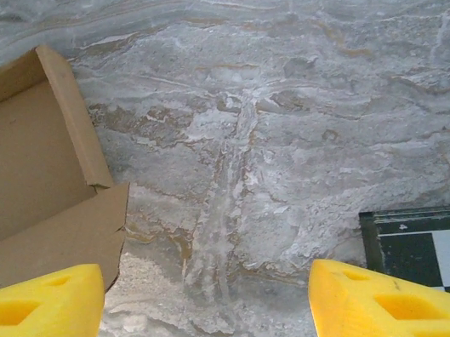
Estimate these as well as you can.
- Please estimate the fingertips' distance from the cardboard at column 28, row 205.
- 32.6 cm
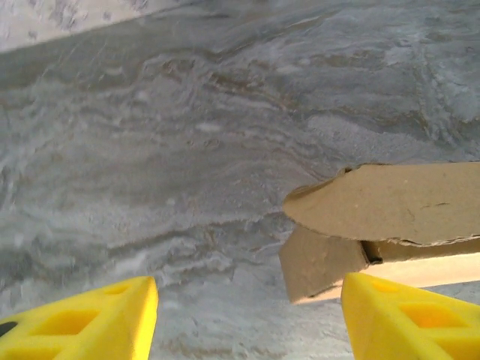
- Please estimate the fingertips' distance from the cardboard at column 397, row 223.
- 7.3 cm
